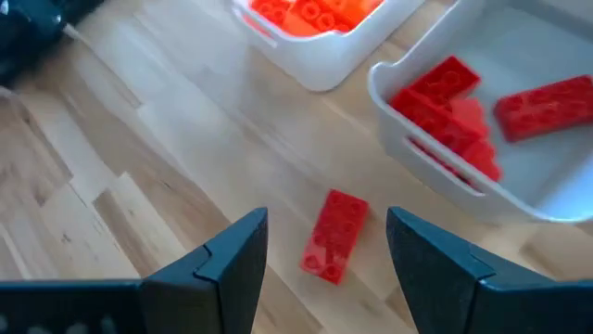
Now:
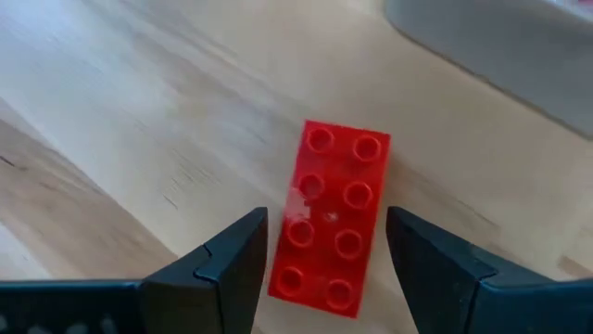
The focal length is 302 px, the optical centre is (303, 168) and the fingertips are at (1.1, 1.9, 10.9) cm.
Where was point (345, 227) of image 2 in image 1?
[339, 240]
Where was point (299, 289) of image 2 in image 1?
[314, 265]
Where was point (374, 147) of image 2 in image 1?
[359, 208]
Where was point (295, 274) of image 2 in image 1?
[313, 258]
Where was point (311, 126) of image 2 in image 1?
[333, 192]
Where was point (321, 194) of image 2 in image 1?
[331, 224]
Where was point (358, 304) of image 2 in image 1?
[339, 277]
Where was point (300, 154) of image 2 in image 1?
[325, 205]
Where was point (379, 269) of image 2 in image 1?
[355, 265]
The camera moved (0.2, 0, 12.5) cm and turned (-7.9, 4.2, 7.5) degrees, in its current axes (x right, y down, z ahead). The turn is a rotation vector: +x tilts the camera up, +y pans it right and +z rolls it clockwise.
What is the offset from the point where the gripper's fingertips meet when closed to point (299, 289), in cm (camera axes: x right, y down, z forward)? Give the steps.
In image 1: (314, 265)
Lens distortion: small
With the camera's turn undone = (314, 265) rotated by (7.9, -4.2, -7.5) degrees = (301, 220)
Shift in y = 220 - 289 = -69 px
Pixels from centre = 220 - 168 = 52 px
Depth = (focal length · move down - pixels from centre · move ahead) / shift = (302 · 0 - 52 · 12.5) / (-69) = (0 - 650) / (-69) = -650 / (-69) = 9.4 cm
Right of the camera = (x - centre x) · depth / focal length = (299 - 303) · 9.4 / 302 = -0.1 cm
Down from the camera = (y - centre y) · depth / focal length = (289 - 168) · 9.4 / 302 = 3.8 cm
Offset = (right, down, depth) - fingertips = (-0.1, 3.8, 9.4) - (1.1, 1.9, 10.9) = (-1.2, 1.9, -1.5) cm
Between the fingers? maybe
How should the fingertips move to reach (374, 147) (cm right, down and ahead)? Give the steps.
In image 1: (359, 208)
Lens distortion: small
With the camera's turn undone = (359, 208) rotated by (7.9, -4.2, -7.5) degrees = (338, 160)
Shift in x = 338 - 374 = -36 px
Pixels from centre = 338 - 303 = 35 px
Depth = (focal length · move right - pixels from centre · move ahead) / shift = (302 · 0.2 - 35 · 12.5) / (-36) = (60.4 - 437.5) / (-36) = -377.1 / (-36) = 10.5 cm
Right of the camera = (x - centre x) · depth / focal length = (374 - 303) · 10.5 / 302 = 2.5 cm
Down from the camera = (y - centre y) · depth / focal length = (147 - 168) · 10.5 / 302 = -0.7 cm
Offset = (right, down, depth) - fingertips = (2.5, -0.7, 10.5) - (1.1, 1.9, 10.9) = (1.4, -2.6, -0.4) cm
Between the fingers? no
